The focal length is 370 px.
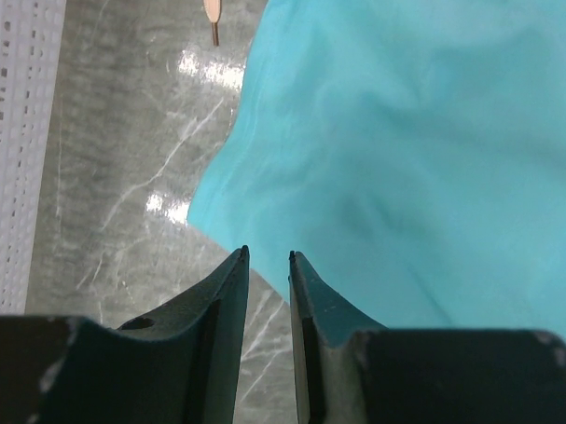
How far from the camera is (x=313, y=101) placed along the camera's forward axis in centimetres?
23.1

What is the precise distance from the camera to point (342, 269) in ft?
0.851

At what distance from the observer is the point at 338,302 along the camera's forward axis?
0.092m

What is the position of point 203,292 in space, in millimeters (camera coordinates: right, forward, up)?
(-21, 97, -21)

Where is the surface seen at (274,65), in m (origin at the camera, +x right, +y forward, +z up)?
(-0.005, 0.224, 0.090)

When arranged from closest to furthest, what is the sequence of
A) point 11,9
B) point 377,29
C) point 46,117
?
point 11,9, point 377,29, point 46,117

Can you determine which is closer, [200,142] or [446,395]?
[446,395]

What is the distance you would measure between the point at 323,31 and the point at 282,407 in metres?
0.287

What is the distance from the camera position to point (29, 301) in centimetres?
28.7

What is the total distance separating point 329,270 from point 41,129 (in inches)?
8.32

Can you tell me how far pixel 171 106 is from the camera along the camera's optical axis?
242 mm

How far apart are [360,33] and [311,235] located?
0.132 metres

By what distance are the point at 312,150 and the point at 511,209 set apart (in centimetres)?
14.1

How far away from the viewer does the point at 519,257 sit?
9.90 inches

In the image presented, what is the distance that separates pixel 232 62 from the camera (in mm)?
233

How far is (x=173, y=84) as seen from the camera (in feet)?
0.783

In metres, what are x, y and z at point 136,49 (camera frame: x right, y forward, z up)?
(-0.094, 0.234, 0.105)

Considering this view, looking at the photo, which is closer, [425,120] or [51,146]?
[425,120]

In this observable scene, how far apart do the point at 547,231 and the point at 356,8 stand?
7.63 inches

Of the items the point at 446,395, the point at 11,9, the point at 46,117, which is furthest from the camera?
the point at 46,117

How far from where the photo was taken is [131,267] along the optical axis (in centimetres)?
27.5

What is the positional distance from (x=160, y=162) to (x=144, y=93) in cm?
4.6

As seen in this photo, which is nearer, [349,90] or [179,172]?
[349,90]
